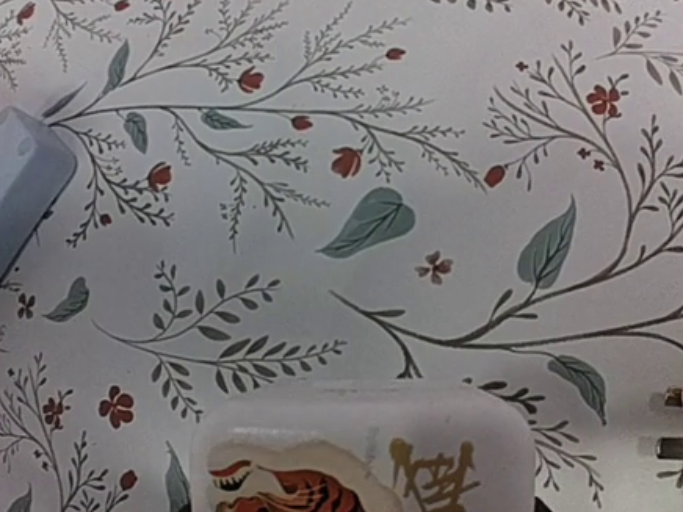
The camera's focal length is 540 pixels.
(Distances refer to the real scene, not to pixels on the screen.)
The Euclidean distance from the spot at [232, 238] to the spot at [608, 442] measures 14.9 cm.
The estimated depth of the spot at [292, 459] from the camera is 7.7 cm.
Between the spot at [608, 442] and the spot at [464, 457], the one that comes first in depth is the spot at [464, 457].
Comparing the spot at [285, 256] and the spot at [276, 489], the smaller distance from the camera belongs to the spot at [276, 489].
